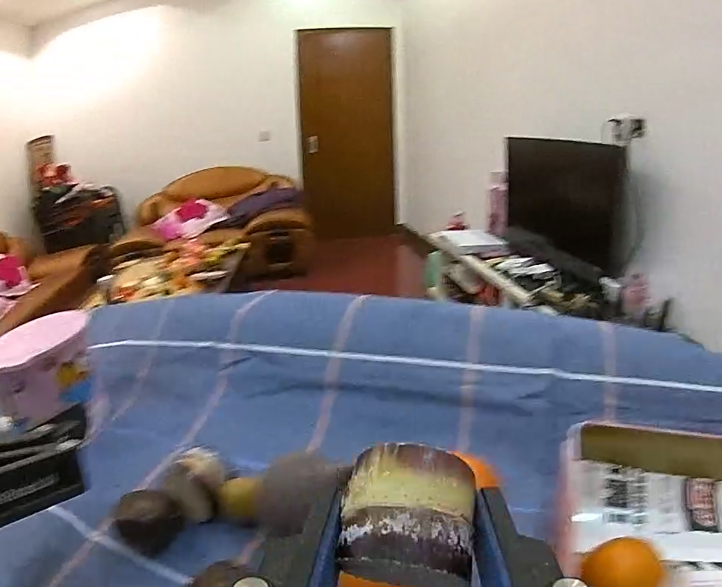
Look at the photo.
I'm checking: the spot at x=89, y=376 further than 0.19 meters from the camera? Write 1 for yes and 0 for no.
1
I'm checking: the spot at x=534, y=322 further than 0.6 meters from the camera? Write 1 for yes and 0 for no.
0
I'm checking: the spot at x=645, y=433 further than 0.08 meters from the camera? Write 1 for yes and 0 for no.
1
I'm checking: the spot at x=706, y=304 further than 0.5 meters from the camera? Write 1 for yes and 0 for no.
1
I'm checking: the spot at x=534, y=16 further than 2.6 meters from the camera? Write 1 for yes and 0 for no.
0
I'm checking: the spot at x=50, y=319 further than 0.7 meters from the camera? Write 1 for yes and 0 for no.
0
